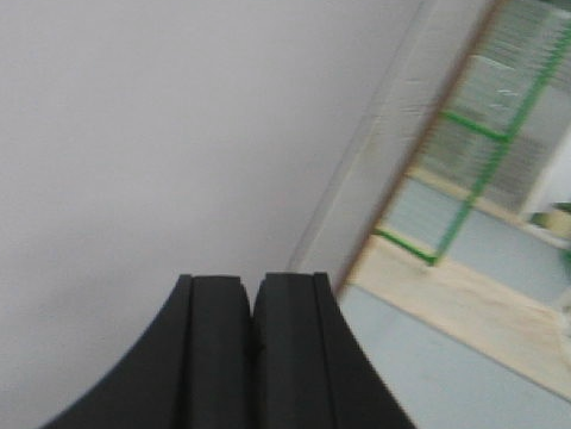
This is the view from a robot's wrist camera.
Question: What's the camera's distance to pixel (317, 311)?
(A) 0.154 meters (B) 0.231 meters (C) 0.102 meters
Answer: C

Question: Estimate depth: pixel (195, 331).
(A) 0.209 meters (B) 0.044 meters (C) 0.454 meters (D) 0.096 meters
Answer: D

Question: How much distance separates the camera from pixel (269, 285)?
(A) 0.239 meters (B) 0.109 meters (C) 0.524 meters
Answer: B

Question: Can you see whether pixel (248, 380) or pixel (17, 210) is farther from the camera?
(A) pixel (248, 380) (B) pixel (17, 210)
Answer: B

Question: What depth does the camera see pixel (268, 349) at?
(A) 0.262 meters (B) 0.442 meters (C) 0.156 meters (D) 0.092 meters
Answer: D

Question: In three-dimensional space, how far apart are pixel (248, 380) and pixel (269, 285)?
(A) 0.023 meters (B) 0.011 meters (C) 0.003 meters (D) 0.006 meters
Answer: A

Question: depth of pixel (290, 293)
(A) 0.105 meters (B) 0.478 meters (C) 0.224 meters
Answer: A

